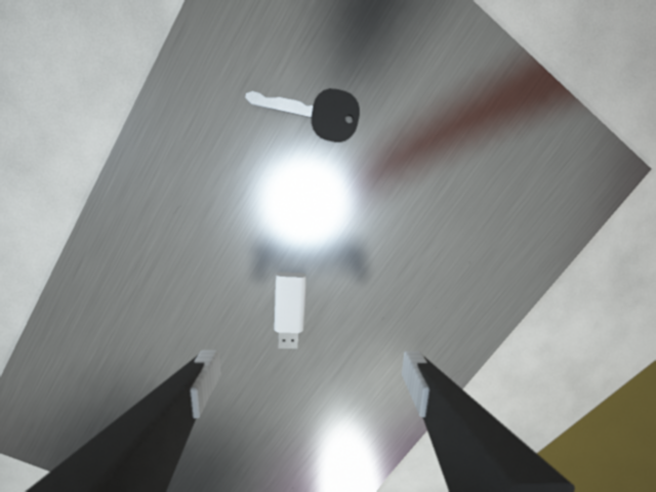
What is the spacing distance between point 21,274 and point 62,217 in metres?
0.043

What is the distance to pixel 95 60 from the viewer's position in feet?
0.435

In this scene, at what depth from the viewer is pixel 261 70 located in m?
0.136

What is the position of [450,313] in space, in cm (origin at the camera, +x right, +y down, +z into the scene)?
(7.9, 4.3, 17.5)

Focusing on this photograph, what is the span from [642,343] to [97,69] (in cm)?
37.8

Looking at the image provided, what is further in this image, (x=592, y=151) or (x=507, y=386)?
(x=507, y=386)

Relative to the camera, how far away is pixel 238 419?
0.183 meters

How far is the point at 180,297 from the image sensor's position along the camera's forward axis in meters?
0.161

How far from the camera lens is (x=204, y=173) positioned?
14.6cm

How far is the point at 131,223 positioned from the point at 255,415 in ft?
0.473

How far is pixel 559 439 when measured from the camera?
1.024 m

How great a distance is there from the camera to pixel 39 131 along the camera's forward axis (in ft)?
0.452

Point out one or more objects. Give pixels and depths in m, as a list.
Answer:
- USB stick (289, 308): 0.158 m
- key (321, 112): 0.139 m

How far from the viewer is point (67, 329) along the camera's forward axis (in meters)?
0.161

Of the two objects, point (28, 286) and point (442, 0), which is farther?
point (28, 286)

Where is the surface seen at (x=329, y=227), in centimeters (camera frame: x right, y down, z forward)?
(0.1, -1.1, 15.7)

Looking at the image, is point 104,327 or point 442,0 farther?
point 104,327

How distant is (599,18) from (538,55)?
1.39 inches
